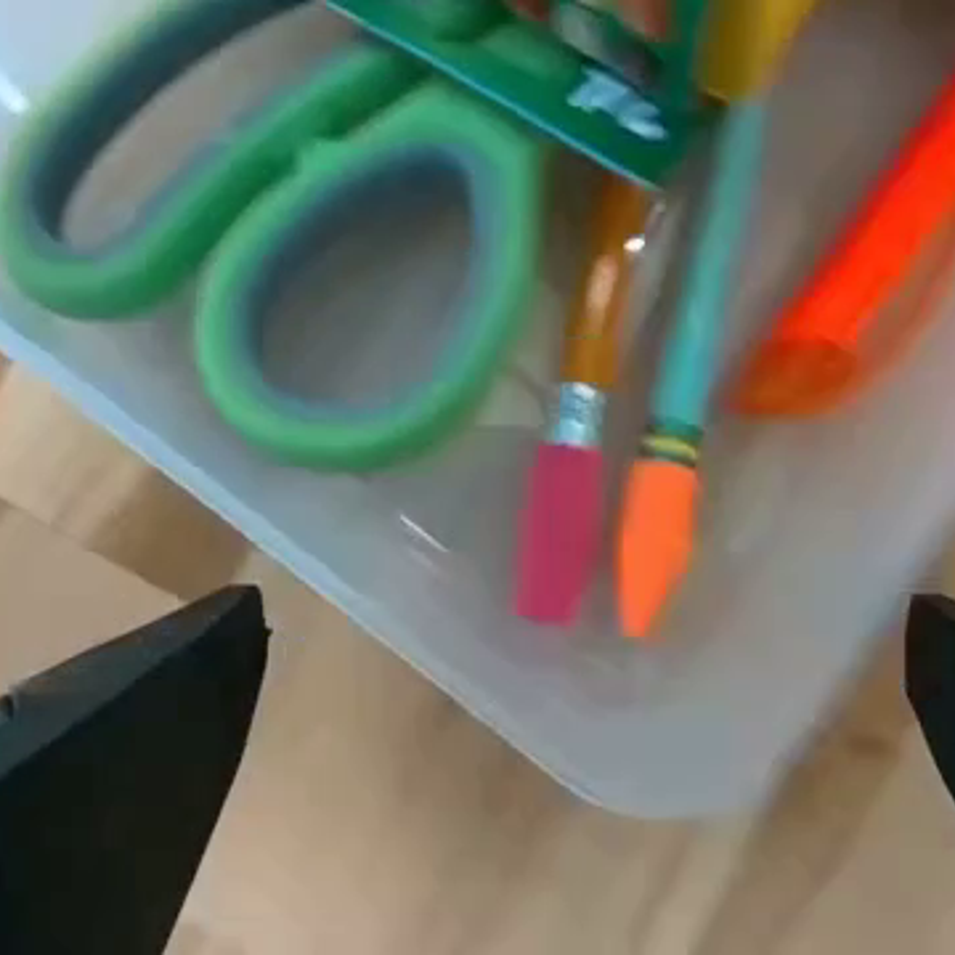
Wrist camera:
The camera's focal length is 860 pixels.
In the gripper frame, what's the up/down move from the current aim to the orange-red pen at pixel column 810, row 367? Up by 2.8 cm
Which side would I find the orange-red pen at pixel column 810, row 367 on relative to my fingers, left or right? Right
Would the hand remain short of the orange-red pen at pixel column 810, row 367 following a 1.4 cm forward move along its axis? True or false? True
